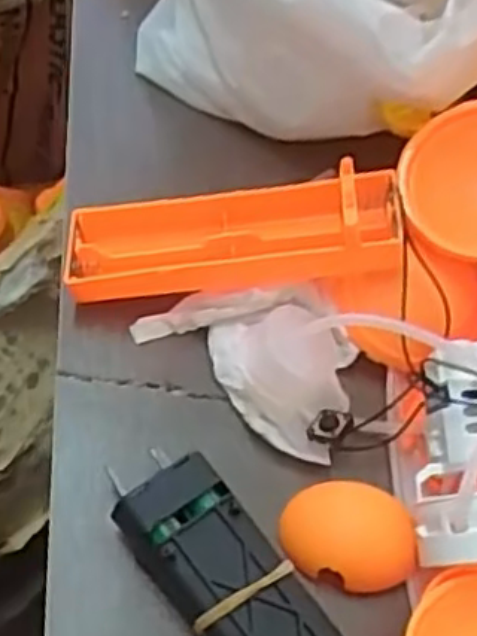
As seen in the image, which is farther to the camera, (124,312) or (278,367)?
(124,312)

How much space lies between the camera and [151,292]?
0.314 metres

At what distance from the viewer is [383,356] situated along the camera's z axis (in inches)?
12.57

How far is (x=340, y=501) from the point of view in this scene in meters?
0.291

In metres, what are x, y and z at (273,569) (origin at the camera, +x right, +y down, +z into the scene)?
(0.010, 0.073, 0.261)

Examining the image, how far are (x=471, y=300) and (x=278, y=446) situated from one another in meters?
0.085

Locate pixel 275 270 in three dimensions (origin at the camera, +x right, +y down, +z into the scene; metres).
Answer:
(0.011, -0.015, 0.309)

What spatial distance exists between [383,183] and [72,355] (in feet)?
0.390

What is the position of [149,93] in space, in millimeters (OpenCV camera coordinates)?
(-38, -91, 388)

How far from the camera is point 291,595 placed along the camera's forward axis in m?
0.260

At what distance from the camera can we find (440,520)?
272mm

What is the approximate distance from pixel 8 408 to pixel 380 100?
0.229m

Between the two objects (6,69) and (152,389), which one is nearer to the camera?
(152,389)

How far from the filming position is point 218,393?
31.3cm

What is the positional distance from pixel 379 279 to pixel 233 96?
9.8 cm

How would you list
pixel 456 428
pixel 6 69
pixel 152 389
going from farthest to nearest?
pixel 6 69, pixel 152 389, pixel 456 428

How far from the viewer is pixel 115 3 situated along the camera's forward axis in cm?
40.3

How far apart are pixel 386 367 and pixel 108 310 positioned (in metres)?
0.098

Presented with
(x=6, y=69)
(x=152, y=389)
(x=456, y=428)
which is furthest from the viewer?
(x=6, y=69)

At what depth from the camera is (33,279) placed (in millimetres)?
465

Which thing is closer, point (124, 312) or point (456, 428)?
point (456, 428)

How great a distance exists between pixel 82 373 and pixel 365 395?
9.8cm

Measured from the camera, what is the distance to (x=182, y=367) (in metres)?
0.316
